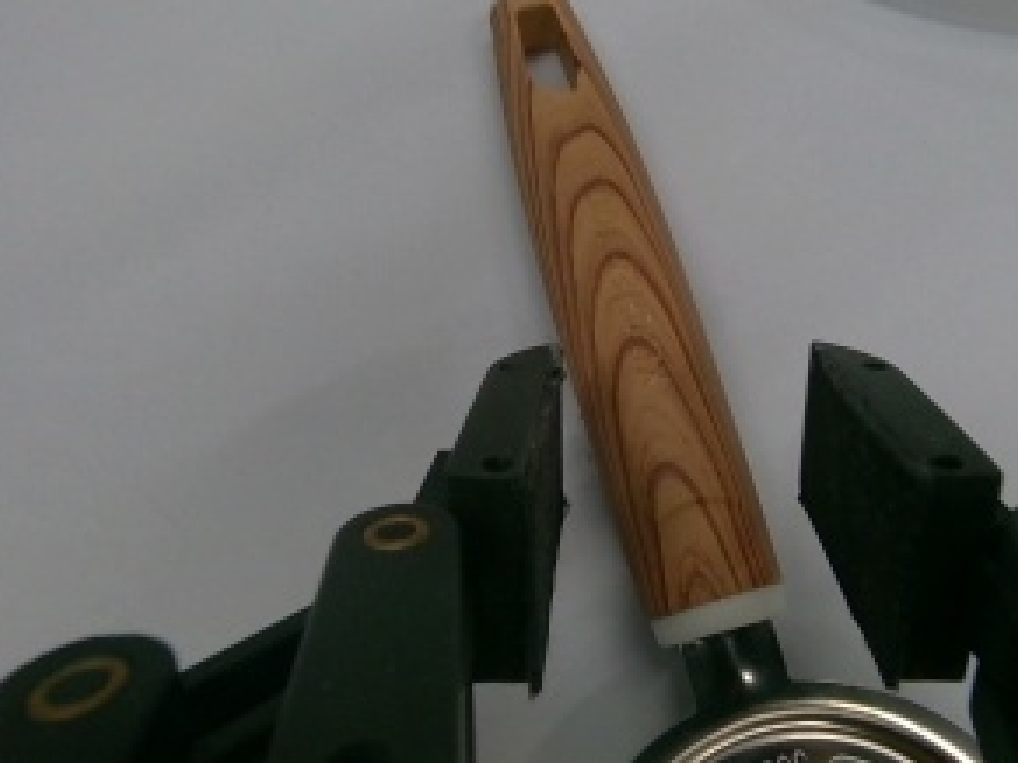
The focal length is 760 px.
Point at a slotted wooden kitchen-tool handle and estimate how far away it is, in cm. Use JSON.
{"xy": [694, 537], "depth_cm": 10.9}
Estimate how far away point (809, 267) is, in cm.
14.4
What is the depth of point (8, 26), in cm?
15.7
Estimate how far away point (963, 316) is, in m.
0.142
